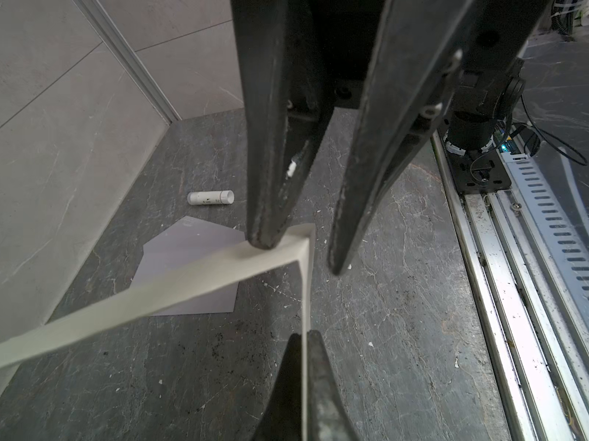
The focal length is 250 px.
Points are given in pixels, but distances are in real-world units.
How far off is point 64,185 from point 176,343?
0.426 meters

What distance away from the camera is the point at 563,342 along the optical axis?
0.249 m

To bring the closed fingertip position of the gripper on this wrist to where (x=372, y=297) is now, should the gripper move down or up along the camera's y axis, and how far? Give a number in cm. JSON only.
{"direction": "down", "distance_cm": 4.9}

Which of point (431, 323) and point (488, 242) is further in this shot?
point (488, 242)

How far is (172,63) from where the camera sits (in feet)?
2.267

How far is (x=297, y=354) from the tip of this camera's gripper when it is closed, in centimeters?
1.3

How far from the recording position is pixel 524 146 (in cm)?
37.6

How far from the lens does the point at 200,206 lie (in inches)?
20.89

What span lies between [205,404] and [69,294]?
377mm

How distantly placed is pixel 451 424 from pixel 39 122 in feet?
2.645

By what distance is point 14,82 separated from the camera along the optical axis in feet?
1.560

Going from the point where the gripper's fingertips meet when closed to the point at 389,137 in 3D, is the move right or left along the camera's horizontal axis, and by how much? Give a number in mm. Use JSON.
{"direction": "right", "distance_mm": 19}

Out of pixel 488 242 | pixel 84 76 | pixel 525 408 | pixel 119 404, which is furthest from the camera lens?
pixel 84 76

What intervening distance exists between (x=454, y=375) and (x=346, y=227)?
0.296 meters

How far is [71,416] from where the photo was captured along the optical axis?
14.63 inches

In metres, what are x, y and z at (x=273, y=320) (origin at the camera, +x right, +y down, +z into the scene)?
(-0.028, 0.131, 0.355)

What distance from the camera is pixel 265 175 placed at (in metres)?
0.071

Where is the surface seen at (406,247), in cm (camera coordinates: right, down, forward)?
(16.3, 3.6, 35.2)

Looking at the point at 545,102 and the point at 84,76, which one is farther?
the point at 84,76

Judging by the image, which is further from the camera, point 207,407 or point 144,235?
point 144,235

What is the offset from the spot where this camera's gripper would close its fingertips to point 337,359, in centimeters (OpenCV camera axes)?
(4.9, 11.1, 21.0)

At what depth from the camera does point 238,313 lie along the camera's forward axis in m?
0.376

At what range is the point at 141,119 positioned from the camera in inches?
28.58

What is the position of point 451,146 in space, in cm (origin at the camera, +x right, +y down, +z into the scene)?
(26.3, -11.6, 39.6)

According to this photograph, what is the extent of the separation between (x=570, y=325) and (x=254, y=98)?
38.2 centimetres

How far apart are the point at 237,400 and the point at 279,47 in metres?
0.362

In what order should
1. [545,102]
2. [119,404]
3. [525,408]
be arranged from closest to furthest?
[525,408]
[119,404]
[545,102]
